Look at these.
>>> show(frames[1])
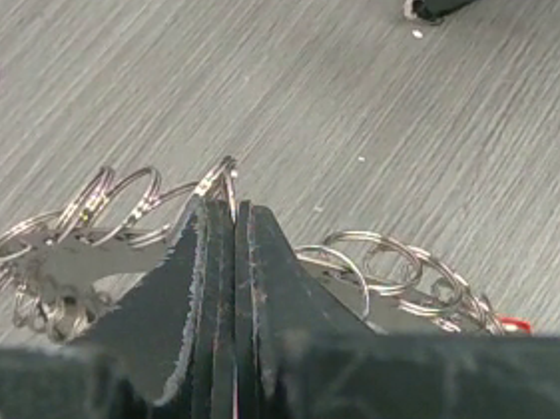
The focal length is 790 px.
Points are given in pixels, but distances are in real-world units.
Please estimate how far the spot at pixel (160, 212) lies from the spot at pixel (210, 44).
Roughly 10.0 cm.
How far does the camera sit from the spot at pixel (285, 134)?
Roughly 40.3 cm.
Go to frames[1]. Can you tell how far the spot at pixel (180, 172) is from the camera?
Roughly 40.1 cm.
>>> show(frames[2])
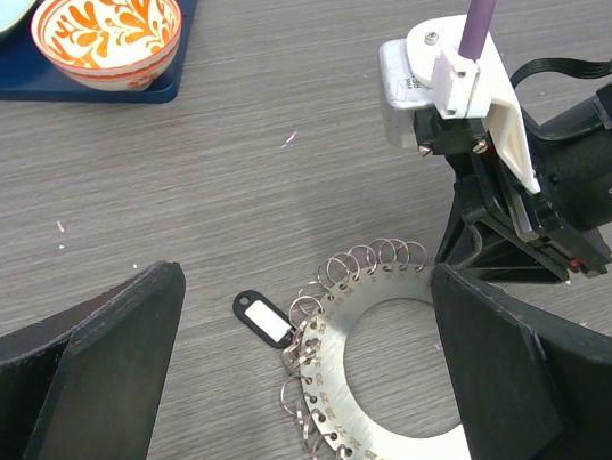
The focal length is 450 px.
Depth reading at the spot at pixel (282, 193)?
Roughly 34.5 cm.
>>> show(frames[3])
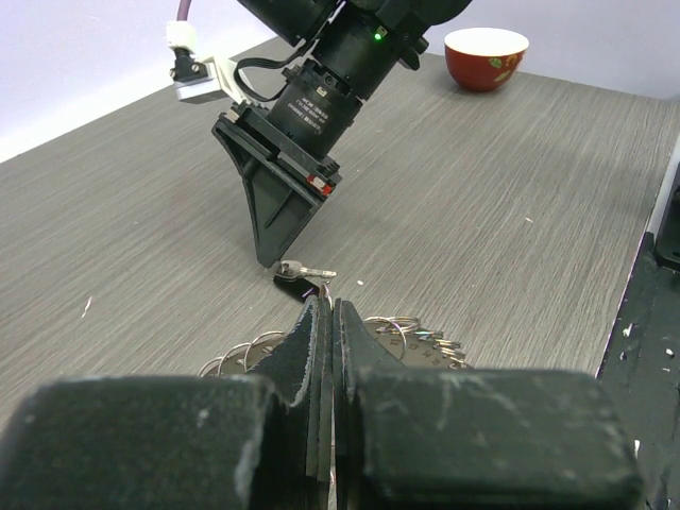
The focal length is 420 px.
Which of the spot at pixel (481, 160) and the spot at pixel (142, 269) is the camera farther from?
The spot at pixel (481, 160).
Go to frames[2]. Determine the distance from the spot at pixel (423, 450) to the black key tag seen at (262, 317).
Roughly 12.1 cm.
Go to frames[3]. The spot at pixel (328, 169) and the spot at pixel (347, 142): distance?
Roughly 23.0 cm.
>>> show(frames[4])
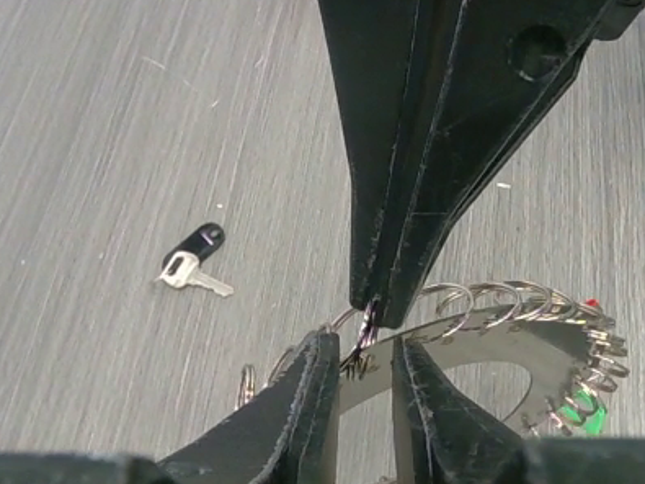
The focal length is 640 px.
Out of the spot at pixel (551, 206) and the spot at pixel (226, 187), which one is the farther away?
The spot at pixel (226, 187).
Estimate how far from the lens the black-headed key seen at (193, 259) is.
Roughly 43.7 cm.
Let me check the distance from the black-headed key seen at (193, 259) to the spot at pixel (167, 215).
Roughly 4.7 cm.
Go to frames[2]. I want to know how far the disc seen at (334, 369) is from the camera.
Roughly 27.2 cm.
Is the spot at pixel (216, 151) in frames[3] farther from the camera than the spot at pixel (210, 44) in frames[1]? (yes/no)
Yes.
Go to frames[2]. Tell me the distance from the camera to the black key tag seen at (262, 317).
Roughly 28.8 cm.
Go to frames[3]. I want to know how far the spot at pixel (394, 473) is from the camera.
Roughly 3.0 cm.
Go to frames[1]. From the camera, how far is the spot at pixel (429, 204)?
Roughly 38.3 cm.
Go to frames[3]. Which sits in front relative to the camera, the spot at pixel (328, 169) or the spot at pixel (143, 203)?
The spot at pixel (328, 169).
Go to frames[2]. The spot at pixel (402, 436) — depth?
Roughly 25.3 cm.
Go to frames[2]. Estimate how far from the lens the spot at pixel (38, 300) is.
Roughly 29.2 cm.
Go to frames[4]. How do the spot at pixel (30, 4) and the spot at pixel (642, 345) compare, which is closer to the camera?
The spot at pixel (642, 345).
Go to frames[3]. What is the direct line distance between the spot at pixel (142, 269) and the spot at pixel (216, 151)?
Roughly 20.8 cm.
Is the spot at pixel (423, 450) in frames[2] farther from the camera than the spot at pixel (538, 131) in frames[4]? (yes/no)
No.
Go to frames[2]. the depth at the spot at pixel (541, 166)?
Roughly 19.7 cm.
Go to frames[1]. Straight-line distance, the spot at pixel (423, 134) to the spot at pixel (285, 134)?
Roughly 7.0 cm.
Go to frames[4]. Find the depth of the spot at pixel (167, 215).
Roughly 46.5 cm.
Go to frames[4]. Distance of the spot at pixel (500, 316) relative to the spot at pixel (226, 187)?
Roughly 31.6 cm.
